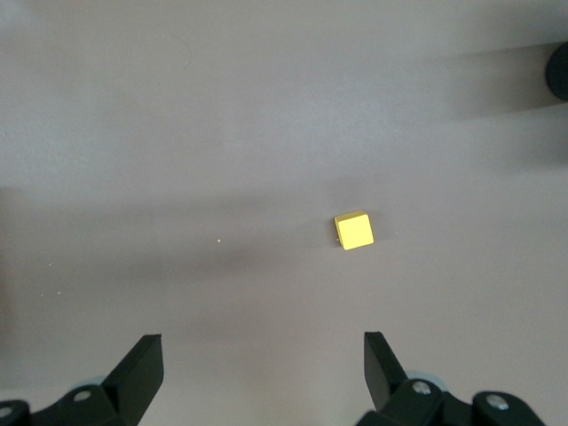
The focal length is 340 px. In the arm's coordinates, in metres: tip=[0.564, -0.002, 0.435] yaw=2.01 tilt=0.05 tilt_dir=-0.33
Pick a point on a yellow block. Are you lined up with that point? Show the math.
Yellow block: at (353, 225)
Spot straight below the gripper: (286, 210)
Gap right in the image ~ 0.110 m
Gap up in the image ~ -0.020 m
Image right, in the arm's axes = (cos(yaw), sin(yaw)) = (cos(2.01), sin(2.01)) = (-0.425, 0.905)
Image up, in the arm's axes = (-sin(yaw), cos(yaw)) = (-0.905, -0.425)
Move = gap right * image right + gap up * image up = 0.110 * (-0.425, 0.905) + (-0.020) * (-0.905, -0.425) = (-0.029, 0.108) m
Goal = tip + move = (0.564, -0.002) + (-0.029, 0.108) = (0.535, 0.106) m
Length of the move = sqrt((-0.029)**2 + 0.108**2) = 0.112 m
Lined up (within 0.02 m)? 0.112 >= 0.02, so no
